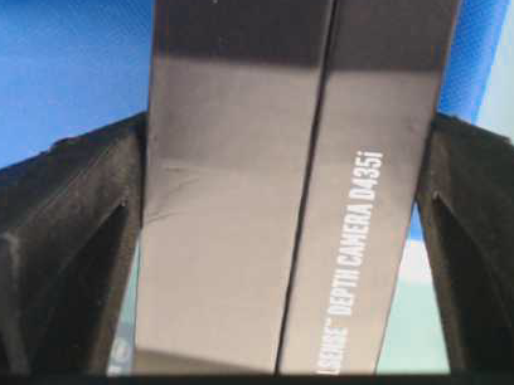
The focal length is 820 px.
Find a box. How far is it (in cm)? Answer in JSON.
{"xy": [302, 86], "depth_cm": 13.6}
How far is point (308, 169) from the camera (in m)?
0.14
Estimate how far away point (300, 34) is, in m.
0.13
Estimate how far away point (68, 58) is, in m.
0.25
